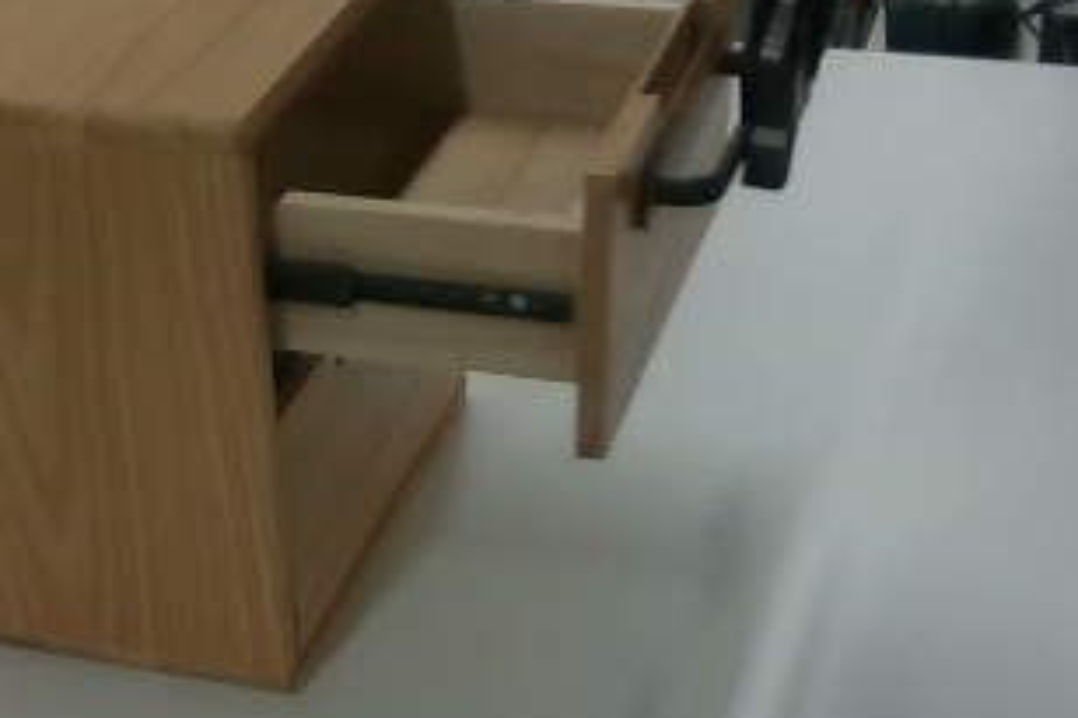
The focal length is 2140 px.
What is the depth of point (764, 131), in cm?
104.3
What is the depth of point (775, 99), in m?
1.013
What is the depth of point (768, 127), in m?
1.038
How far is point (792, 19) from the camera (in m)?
0.976
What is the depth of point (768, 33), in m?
0.971
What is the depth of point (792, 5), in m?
0.973
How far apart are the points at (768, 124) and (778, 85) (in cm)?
5.3
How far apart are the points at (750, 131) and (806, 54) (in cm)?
5.4
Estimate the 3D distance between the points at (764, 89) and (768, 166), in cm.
6.4
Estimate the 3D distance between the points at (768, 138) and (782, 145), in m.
0.011
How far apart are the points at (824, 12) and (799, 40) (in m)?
0.016
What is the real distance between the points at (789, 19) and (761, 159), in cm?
8.6
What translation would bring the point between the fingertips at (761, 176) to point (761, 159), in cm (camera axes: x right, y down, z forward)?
-0.4, -0.5, -1.7
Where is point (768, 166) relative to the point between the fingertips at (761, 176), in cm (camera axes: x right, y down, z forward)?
-0.1, -0.1, -1.9
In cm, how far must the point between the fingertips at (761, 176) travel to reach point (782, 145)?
2.4
